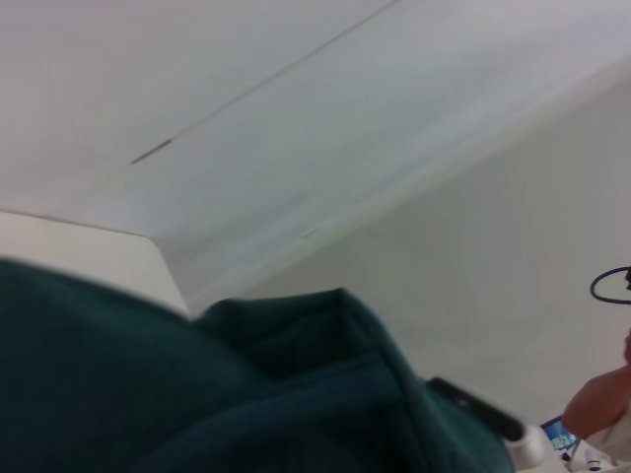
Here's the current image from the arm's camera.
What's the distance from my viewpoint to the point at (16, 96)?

Around 0.4m

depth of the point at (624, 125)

Around 1.6m

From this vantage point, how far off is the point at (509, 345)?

Around 1.6m

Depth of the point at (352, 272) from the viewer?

Around 1.7m

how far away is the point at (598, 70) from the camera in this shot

Around 1.3m

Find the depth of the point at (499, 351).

Around 1.7m

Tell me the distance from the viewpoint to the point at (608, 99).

Around 1.6m

